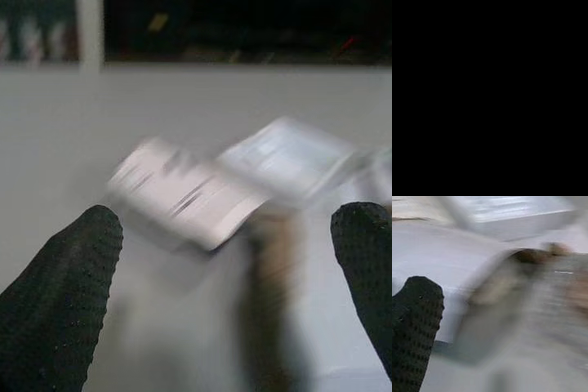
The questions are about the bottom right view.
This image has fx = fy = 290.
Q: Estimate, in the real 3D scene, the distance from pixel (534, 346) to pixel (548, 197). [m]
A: Roughly 0.256 metres
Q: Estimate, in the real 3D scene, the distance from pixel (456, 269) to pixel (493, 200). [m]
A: Roughly 0.246 metres
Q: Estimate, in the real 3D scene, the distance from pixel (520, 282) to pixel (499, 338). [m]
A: Roughly 0.068 metres
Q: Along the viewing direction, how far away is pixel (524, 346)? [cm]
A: Roughly 21.9 centimetres
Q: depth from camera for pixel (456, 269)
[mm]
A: Roughly 177 millimetres
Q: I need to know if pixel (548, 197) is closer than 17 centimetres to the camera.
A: Nope
